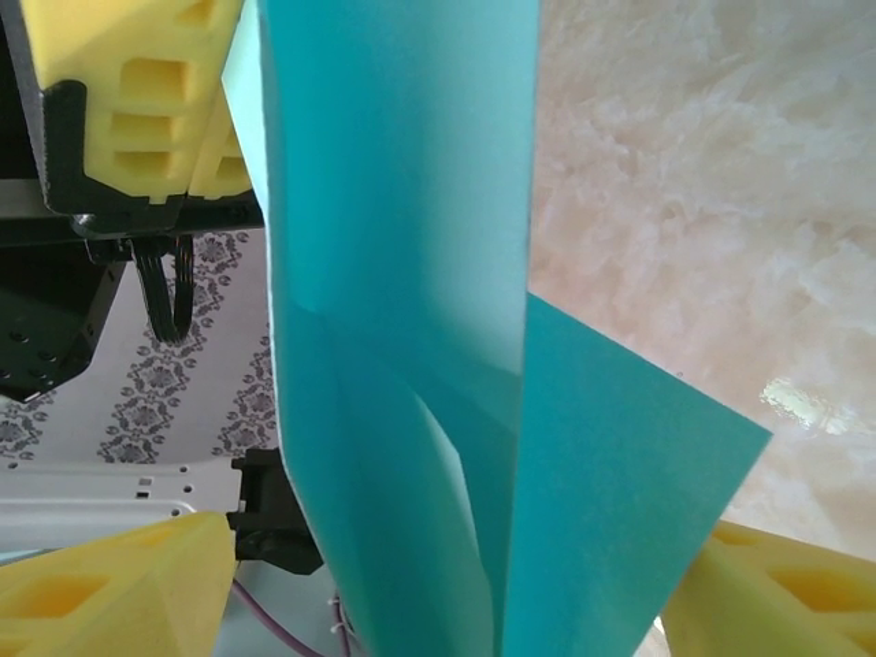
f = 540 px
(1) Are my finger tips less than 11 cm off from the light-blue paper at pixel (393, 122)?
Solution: Yes
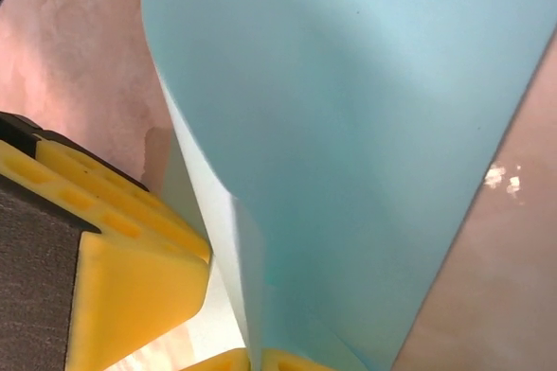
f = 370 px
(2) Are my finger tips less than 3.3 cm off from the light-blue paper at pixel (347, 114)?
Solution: No
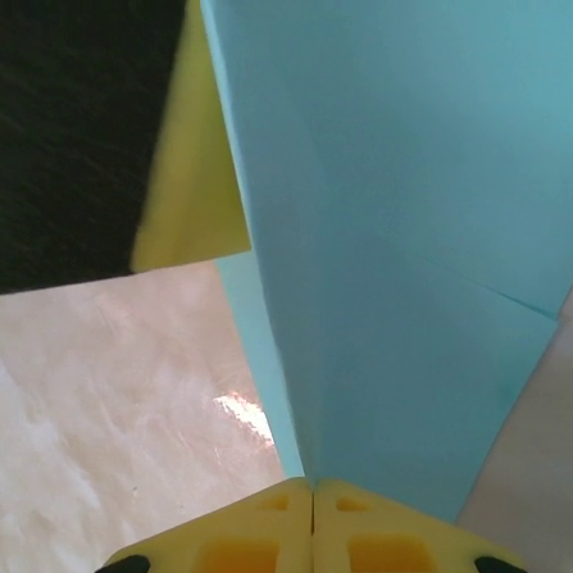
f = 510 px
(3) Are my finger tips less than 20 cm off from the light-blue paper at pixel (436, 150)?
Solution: Yes
